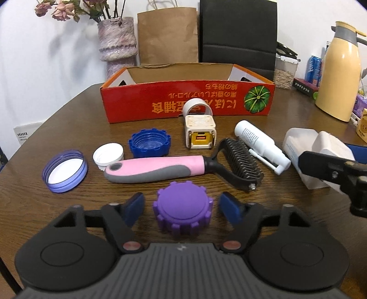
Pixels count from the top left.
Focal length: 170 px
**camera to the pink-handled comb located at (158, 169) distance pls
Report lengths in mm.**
177 millimeters

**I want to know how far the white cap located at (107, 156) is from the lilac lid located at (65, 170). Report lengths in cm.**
6.6 centimeters

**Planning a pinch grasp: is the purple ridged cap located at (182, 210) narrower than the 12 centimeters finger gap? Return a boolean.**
True

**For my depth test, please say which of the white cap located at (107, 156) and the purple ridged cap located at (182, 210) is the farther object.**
The white cap

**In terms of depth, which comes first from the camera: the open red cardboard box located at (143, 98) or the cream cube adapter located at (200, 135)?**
The cream cube adapter

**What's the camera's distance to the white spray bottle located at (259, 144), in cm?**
20.9 centimeters

